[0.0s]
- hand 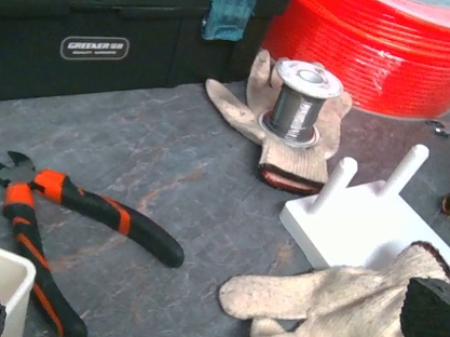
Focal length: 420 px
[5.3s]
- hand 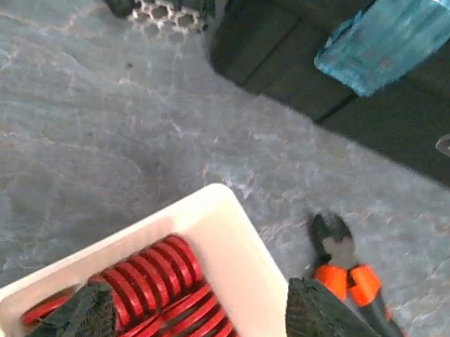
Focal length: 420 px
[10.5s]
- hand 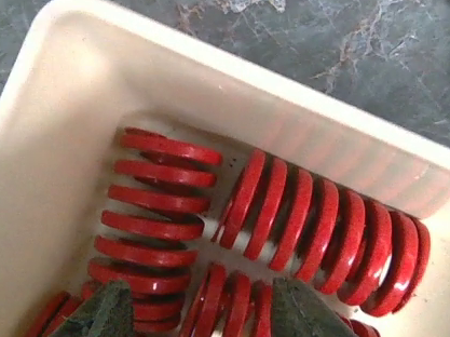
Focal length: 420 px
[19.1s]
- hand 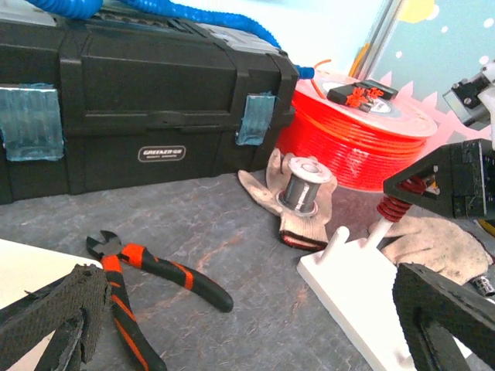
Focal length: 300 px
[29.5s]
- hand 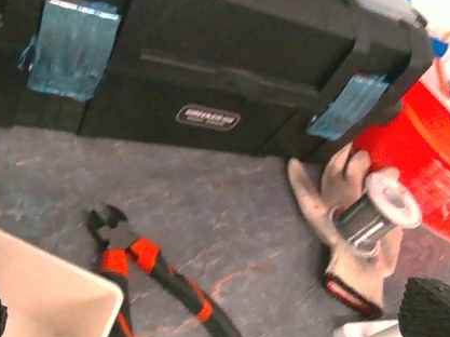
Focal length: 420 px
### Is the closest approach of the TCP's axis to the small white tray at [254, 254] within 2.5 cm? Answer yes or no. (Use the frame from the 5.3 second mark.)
No.

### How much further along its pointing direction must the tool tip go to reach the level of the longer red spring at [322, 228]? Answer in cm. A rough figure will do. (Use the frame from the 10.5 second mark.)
2 cm.

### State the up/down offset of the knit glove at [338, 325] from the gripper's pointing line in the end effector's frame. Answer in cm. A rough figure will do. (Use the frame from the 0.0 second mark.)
Down by 13 cm.

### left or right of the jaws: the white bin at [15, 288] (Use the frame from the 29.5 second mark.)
Left.

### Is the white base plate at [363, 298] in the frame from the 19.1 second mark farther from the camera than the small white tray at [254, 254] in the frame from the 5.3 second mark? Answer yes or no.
Yes.

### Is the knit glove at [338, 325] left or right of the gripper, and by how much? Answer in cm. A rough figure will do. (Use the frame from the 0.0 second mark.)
Right by 8 cm.

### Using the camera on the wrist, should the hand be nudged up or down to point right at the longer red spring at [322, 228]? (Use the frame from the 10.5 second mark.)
Up.

